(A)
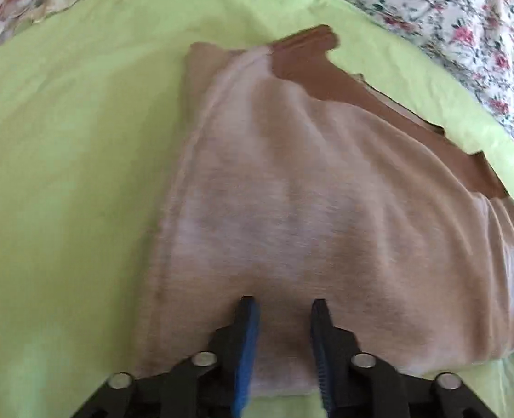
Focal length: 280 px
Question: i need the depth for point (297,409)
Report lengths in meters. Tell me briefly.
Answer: Maybe 0.100 m.

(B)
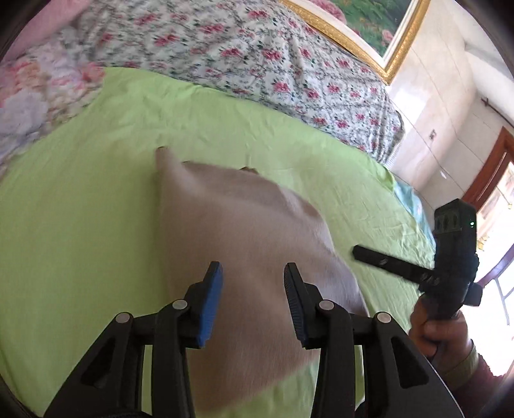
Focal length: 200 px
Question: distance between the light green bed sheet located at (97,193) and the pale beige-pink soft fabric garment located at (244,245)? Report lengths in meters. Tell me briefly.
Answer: Somewhere around 0.214 m.

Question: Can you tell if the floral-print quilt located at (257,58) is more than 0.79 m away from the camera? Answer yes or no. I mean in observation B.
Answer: no

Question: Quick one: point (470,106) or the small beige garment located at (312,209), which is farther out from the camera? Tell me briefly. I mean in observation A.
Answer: Looks like point (470,106).

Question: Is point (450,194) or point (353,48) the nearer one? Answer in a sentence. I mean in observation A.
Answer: That's point (450,194).

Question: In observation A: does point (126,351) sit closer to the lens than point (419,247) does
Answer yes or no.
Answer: yes

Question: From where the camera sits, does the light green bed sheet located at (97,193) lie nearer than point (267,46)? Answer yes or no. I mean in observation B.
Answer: yes

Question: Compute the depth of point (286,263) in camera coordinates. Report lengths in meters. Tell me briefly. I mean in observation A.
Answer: 0.120 m from the camera.

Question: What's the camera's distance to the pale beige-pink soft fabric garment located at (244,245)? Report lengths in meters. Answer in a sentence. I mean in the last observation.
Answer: Its depth is about 0.193 m.

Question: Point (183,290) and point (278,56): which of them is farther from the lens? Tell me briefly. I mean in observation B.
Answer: point (278,56)

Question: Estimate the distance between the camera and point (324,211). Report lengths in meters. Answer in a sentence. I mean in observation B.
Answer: I'd say 0.422 m.

